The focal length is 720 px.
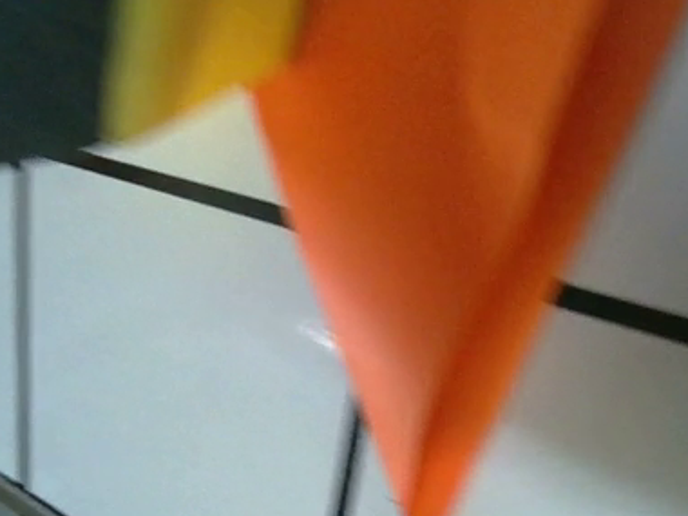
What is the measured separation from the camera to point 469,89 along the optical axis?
11.2 cm

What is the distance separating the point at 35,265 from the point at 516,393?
0.122 metres

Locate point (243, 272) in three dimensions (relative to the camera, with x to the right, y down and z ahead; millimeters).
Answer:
(-20, 3, 140)

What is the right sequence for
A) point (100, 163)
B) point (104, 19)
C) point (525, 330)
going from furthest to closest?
point (100, 163)
point (525, 330)
point (104, 19)

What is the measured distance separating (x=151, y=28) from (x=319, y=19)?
35mm

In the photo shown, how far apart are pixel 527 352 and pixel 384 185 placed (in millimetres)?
35

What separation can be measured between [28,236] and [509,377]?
0.123 m

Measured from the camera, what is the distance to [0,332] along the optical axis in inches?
7.37

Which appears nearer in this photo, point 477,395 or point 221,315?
point 477,395

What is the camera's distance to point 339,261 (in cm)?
12.8

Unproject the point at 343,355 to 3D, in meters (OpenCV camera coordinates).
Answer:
(0.000, 0.018, 0.131)

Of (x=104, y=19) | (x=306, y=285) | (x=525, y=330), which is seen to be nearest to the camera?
(x=104, y=19)

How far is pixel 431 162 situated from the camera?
11.6cm

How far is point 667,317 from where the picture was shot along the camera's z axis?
0.103 metres

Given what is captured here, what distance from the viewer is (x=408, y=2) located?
114mm

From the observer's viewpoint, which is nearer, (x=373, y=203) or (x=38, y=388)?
(x=373, y=203)

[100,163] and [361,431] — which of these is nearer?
[361,431]

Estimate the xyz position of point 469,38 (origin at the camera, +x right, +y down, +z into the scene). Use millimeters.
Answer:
(18, -32, 111)

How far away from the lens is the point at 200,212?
144mm

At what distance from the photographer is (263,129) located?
0.131 m

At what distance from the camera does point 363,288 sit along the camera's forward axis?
0.126 meters

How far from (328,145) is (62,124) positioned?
4.5 cm
